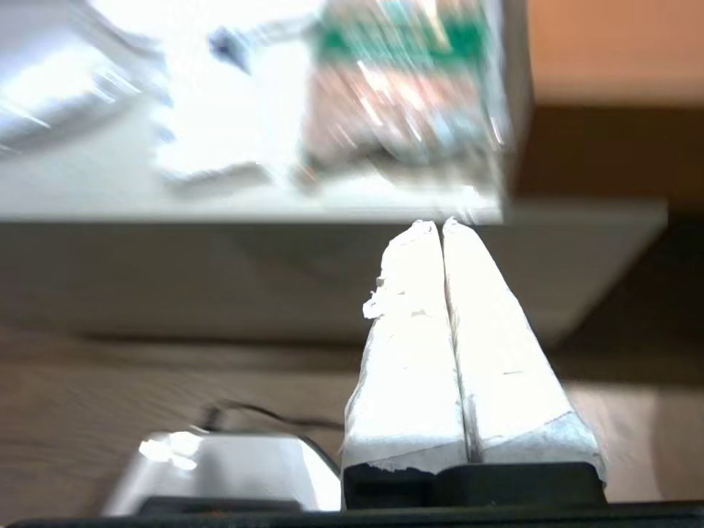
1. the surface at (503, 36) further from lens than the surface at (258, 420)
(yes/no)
No.
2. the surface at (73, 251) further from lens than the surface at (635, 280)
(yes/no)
No.
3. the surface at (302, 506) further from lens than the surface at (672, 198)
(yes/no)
Yes.
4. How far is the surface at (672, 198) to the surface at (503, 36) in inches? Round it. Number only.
9
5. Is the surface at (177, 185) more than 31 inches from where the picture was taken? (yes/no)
No.
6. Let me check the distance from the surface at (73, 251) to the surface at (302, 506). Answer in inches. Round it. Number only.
18
